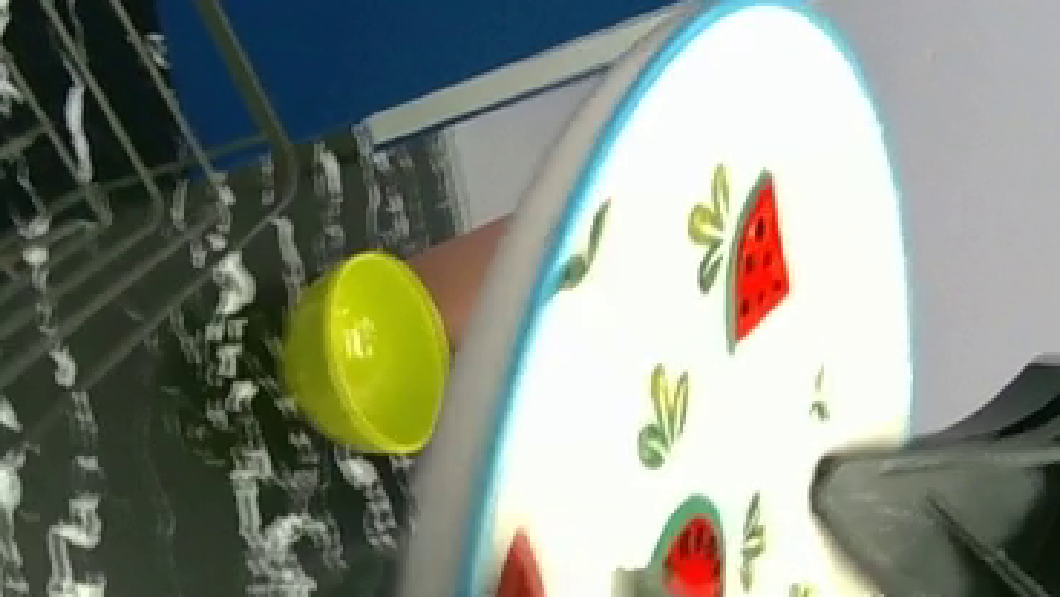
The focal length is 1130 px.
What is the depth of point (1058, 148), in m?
0.736
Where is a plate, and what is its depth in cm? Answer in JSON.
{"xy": [686, 327], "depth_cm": 18.8}
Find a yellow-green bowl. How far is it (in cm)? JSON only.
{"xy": [367, 335], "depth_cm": 64.7}
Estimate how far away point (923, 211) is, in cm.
77.6
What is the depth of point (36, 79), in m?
0.506
